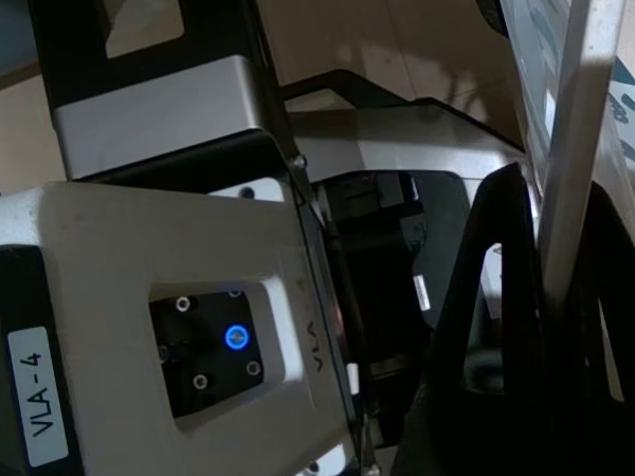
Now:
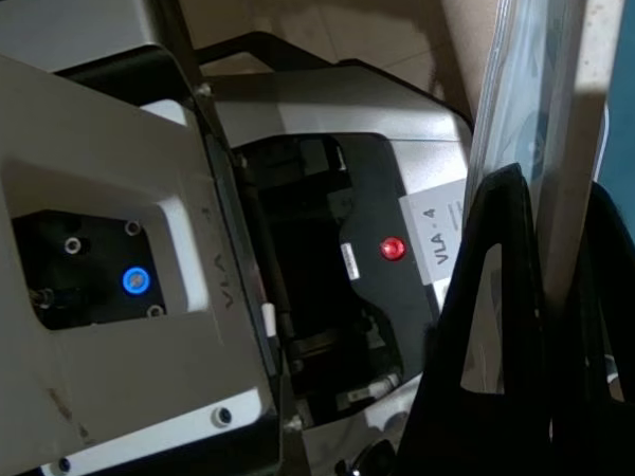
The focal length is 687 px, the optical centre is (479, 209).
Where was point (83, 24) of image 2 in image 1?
[196, 108]
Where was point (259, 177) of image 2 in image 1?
[338, 208]
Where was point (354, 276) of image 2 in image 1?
[425, 307]
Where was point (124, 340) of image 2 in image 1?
[238, 426]
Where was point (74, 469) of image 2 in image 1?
out of view
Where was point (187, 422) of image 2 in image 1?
hidden
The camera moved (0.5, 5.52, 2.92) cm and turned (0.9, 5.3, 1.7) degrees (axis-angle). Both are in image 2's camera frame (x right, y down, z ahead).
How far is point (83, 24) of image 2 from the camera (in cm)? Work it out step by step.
Same point in image 1: (196, 108)
Lens distortion: small
With the camera's turn undone = (196, 108) rotated by (-0.9, -5.3, -1.7) degrees = (116, 125)
Disparity in y = 125 − 24 = 101 px
Pixels from centre = 125 − 209 = -84 px
Depth = (focal length × move down − pixels from centre × move ahead) ÷ disparity = (687 × 5.52 − (-84) × 2.92) ÷ 101 = (3792.24 − (-245.28)) ÷ 101 = 4037.52 ÷ 101 = 40.0 cm
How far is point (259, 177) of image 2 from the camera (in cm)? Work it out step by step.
Same point in image 1: (338, 208)
Lens distortion: small
With the camera's turn undone = (338, 208) rotated by (-0.9, -5.3, -1.7) degrees = (270, 224)
Disparity in y = 224 − 177 = 47 px
Pixels from centre = 224 − 209 = 15 px
Depth = (focal length × move down − pixels from centre × move ahead) ÷ disparity = (687 × 5.52 − 15 × 2.92) ÷ 47 = (3792.24 − 43.8) ÷ 47 = 3748.44 ÷ 47 = 79.8 cm
